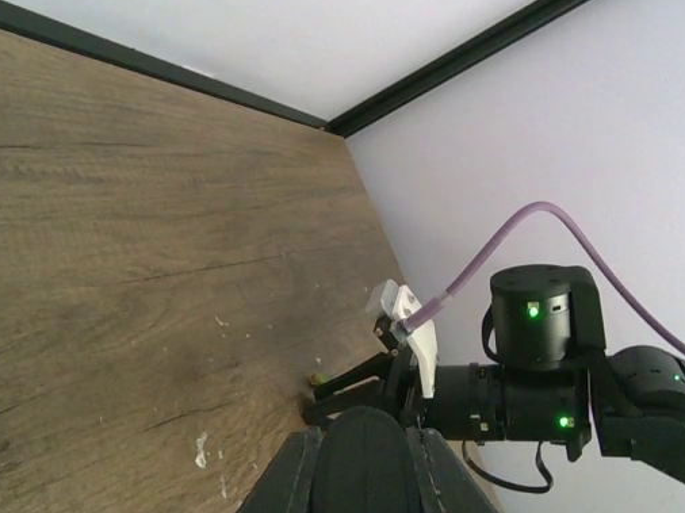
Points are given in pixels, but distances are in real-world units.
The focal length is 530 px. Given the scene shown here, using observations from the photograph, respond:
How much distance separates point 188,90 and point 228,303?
23.2cm

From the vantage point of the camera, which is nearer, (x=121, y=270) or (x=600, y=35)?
(x=121, y=270)

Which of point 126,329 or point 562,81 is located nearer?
point 126,329

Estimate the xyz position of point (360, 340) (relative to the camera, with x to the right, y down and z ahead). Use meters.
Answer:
(0.020, 0.092, 0.577)

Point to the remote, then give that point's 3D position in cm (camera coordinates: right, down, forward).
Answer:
[362,501], at (0.3, 3.3, 7.1)

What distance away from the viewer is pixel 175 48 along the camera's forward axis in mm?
496

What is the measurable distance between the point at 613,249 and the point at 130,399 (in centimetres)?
64.7

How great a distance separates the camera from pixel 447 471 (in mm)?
75

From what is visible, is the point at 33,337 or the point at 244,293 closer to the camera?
the point at 33,337

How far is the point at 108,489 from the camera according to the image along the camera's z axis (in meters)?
0.265

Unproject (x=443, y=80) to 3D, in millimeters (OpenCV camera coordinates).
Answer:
(150, -260, 784)

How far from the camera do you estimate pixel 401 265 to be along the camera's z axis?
0.830m

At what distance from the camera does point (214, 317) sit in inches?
15.33

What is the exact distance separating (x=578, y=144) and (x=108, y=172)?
0.610 meters

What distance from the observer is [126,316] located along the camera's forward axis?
0.320 meters

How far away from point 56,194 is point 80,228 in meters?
0.023

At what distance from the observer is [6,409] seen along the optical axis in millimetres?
240

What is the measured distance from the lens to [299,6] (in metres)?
0.512
